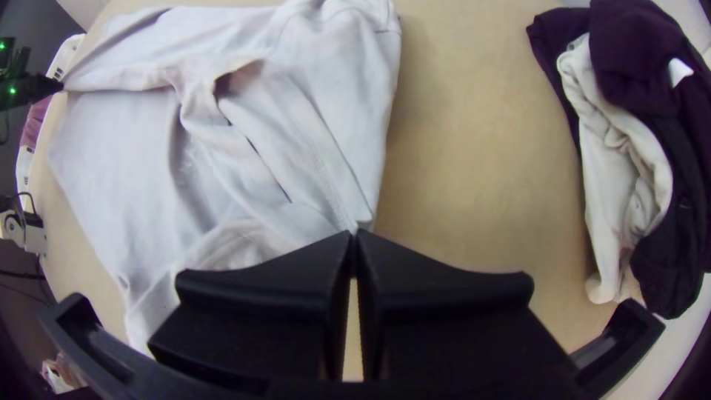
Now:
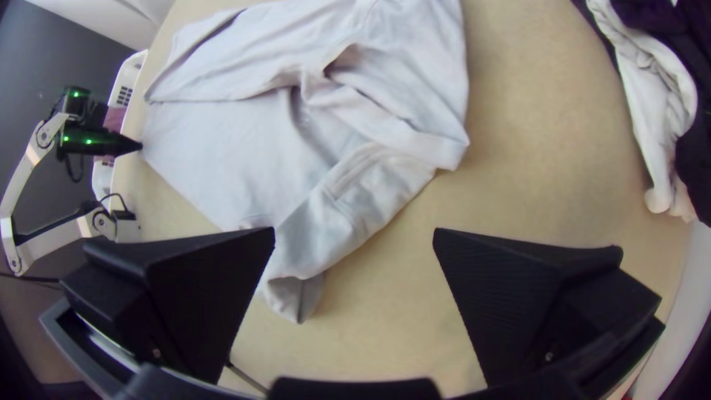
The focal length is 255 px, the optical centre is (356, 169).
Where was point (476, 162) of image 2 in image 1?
hidden
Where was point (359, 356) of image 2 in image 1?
out of view
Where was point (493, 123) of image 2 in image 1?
[409, 204]
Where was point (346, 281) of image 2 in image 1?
hidden
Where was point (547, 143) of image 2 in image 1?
[476, 232]
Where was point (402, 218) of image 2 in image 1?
hidden
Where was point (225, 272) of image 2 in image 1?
on the gripper
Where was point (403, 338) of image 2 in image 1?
out of view
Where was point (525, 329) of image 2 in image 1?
on the gripper
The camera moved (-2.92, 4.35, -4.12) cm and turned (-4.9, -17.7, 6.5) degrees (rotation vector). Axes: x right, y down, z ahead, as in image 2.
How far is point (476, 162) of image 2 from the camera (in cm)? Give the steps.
In image 1: hidden, so can't triangulate
Estimated depth: about 19.9 cm
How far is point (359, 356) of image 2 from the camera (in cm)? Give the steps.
In image 1: out of view, so can't triangulate
Estimated depth: about 20.7 cm
